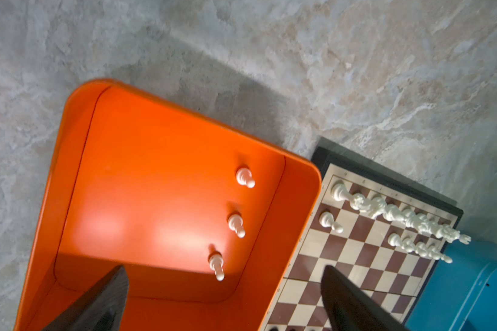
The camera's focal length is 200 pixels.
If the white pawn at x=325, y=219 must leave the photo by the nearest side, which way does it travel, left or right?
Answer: Right.
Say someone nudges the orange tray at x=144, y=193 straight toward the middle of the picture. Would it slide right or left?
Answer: Right.
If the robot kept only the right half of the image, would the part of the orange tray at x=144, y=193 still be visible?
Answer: No.
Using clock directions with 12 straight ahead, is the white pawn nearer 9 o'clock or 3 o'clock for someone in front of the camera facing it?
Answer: 9 o'clock.
